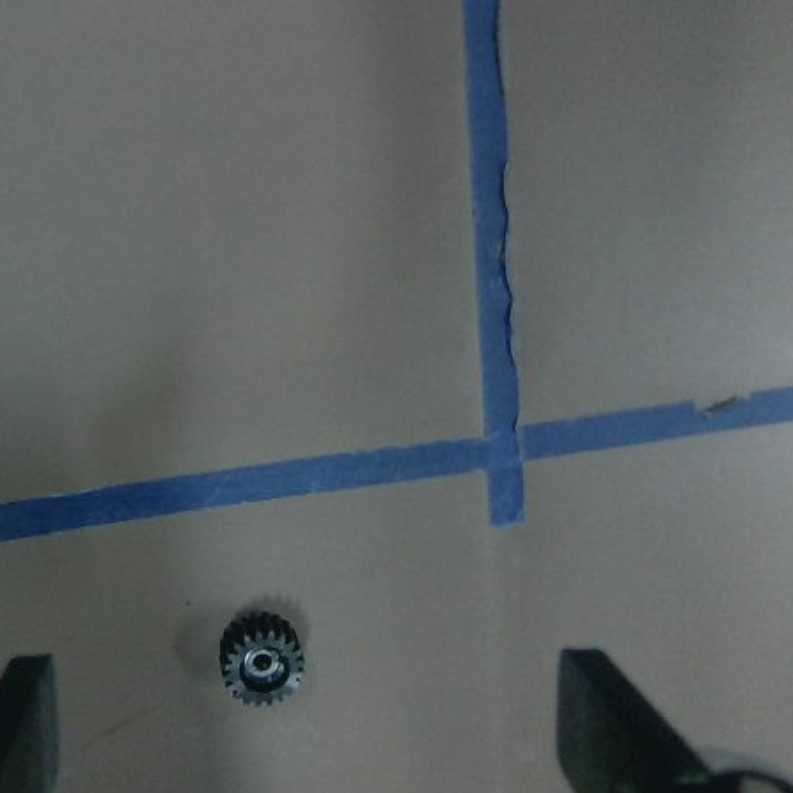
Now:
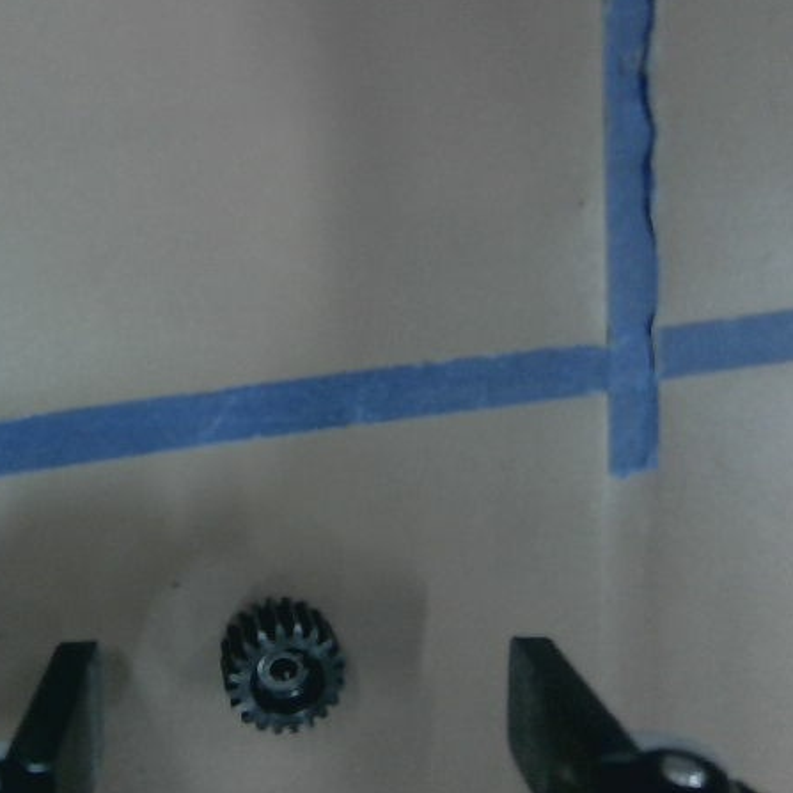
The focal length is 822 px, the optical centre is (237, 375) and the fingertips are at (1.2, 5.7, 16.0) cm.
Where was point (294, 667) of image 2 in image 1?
[269, 660]
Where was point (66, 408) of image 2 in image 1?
[117, 484]
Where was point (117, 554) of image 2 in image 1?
[149, 581]
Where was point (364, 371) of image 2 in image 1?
[316, 458]
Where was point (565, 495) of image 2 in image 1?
[458, 542]
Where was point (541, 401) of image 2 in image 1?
[440, 477]
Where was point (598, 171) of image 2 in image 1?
[472, 323]
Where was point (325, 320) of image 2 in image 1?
[288, 422]
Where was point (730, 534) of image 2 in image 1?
[581, 569]
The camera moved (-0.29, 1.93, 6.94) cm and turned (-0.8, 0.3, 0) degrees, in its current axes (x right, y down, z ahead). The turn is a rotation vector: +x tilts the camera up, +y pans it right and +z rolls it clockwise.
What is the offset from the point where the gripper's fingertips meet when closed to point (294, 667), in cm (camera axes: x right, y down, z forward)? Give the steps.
In image 1: (269, 660)
Lens distortion: small
Without the rotation = (269, 660) rotated by (0.8, -0.3, 0) degrees = (265, 647)
Parallax in x = 265 - 294 = -29 px
Pixels from centre = 265 - 237 = 28 px
Depth = (focal length * move right - pixels from centre * move ahead) / parallax = (822 * (-0.29) - 28 * 6.94) / (-29) = (-238.38 - 194.32) / (-29) = -432.7 / (-29) = 14.9 cm
Right of the camera = (x - centre x) * depth / focal length = (294 - 237) * 14.9 / 822 = 1.0 cm
Down from the camera = (y - centre y) * depth / focal length = (667 - 375) * 14.9 / 822 = 5.3 cm
Offset = (right, down, depth) - fingertips = (1.0, 5.3, 14.9) - (1.2, 5.7, 16.0) = (-0.2, -0.4, -1.1) cm
Between the fingers? yes
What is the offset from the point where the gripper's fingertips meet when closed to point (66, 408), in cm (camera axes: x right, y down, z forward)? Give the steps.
In image 1: (117, 484)
Lens distortion: small
Without the rotation = (117, 484) rotated by (0.8, -0.3, 0) degrees = (113, 472)
Parallax in y = 472 - 408 = 64 px
Pixels from centre = 472 - 375 = 97 px
Depth = (focal length * move down - pixels from centre * move ahead) / parallax = (822 * 1.93 - 97 * 6.94) / 64 = (1586.46 - 673.18) / 64 = 913.28 / 64 = 14.3 cm
Right of the camera = (x - centre x) * depth / focal length = (66 - 237) * 14.3 / 822 = -3.0 cm
Down from the camera = (y - centre y) * depth / focal length = (408 - 375) * 14.3 / 822 = 0.6 cm
Offset = (right, down, depth) - fingertips = (-3.0, 0.6, 14.3) - (1.2, 5.7, 16.0) = (-4.2, -5.1, -1.7) cm
Between the fingers? no
